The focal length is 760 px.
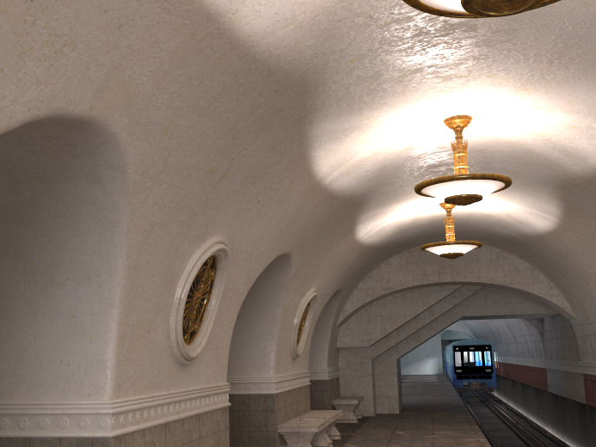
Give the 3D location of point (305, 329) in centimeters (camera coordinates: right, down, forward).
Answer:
(13, 187, 1344)

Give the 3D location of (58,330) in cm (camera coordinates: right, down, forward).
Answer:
(-178, 80, 557)

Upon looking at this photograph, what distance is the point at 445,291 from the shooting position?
724 inches

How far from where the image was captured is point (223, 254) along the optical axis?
24.1ft

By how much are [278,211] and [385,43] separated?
287 centimetres

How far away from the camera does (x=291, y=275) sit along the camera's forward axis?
431 inches

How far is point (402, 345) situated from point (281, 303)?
370 inches

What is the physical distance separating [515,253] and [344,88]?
37.4 feet

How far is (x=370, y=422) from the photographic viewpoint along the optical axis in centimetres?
1720

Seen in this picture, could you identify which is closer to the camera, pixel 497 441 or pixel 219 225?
pixel 219 225

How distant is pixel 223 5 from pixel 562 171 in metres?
6.59

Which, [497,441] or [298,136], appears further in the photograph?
[497,441]

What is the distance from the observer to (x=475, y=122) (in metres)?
8.55

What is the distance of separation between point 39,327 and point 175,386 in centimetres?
166

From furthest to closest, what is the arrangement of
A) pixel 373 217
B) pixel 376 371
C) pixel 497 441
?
1. pixel 497 441
2. pixel 376 371
3. pixel 373 217

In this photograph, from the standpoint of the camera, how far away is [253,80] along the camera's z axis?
548 cm

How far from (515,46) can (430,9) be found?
110 inches

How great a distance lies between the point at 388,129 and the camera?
27.1ft

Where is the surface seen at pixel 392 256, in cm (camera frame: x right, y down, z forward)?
(217, 77, 1776)

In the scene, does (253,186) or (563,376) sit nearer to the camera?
(253,186)

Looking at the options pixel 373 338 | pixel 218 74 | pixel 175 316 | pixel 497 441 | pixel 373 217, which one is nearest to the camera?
pixel 218 74

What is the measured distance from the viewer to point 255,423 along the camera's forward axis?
11210 millimetres

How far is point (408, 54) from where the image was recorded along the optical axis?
6398 mm
